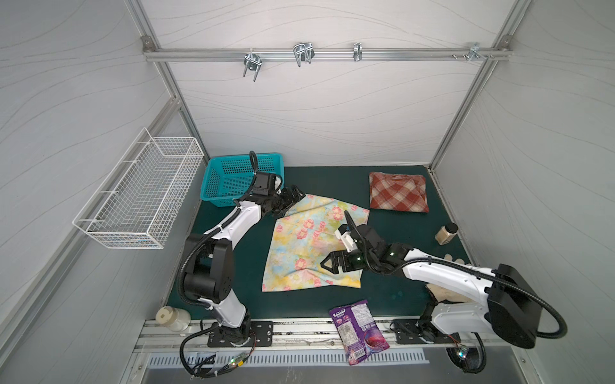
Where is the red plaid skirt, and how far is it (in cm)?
(399, 191), 110.7 cm
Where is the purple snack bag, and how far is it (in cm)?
(360, 335), 72.5 cm
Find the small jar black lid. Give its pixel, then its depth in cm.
(447, 232), 90.1 cm
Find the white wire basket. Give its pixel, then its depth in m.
(140, 202), 0.701 m
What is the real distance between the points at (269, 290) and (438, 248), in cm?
69.7
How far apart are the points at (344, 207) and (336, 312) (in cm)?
43.2
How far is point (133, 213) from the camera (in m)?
0.679
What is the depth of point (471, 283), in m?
0.469
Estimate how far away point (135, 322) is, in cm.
73.0
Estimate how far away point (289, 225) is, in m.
0.989
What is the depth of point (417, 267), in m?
0.549
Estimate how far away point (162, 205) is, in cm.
60.1
